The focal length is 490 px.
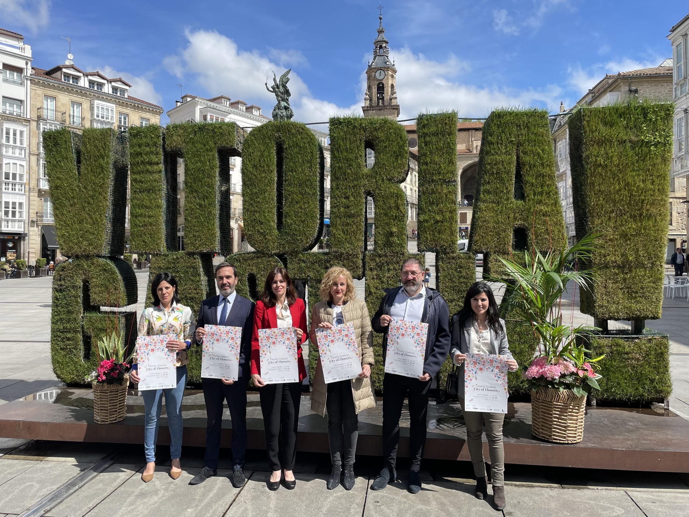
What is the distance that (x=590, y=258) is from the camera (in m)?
5.60

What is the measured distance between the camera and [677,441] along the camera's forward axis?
434 cm

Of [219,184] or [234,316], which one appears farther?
[219,184]

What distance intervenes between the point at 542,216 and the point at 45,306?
1823 cm

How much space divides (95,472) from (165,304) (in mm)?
1734

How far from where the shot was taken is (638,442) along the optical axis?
4.34 metres

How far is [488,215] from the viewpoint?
19.2ft

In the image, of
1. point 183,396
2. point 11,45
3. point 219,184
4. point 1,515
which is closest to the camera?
point 1,515

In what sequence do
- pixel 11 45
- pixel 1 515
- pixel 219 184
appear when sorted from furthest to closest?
pixel 11 45 > pixel 219 184 > pixel 1 515

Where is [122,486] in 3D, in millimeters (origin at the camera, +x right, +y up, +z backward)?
(-1954, -2001, -4305)

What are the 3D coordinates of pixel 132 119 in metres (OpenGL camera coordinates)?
(-22.69, 14.83, -52.47)

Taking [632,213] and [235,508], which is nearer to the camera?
[235,508]

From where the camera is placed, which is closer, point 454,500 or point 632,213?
point 454,500

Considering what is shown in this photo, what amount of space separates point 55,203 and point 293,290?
14.0 feet

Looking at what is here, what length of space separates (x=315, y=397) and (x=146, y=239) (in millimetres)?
3624

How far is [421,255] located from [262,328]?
8.37 feet

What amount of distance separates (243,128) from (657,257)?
5433 mm

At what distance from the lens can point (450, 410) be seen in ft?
17.5

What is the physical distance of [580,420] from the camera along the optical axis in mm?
4301

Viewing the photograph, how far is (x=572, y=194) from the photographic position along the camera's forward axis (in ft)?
19.1

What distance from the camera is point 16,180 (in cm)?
4344

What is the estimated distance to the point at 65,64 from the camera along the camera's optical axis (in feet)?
159

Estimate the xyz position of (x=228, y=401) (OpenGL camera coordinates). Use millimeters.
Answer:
(-1040, -1282, -4398)
